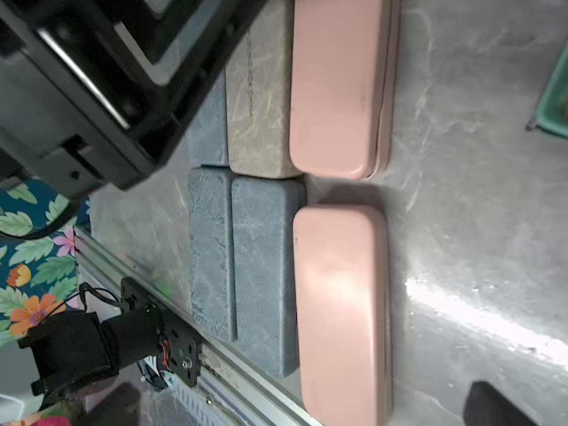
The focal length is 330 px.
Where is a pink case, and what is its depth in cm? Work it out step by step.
Location: (340, 258)
Endpoints: (297, 326), (387, 323)
Size in pixels = √((387 − 297)² + (326 − 323)²) = 90 px
Real size ≈ 6.9 cm
Distance = focal length × real size / size in pixels = 330 × 6.9 / 90 = 25.3 cm
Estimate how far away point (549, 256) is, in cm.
18.3
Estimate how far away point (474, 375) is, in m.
0.217
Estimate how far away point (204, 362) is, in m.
0.418
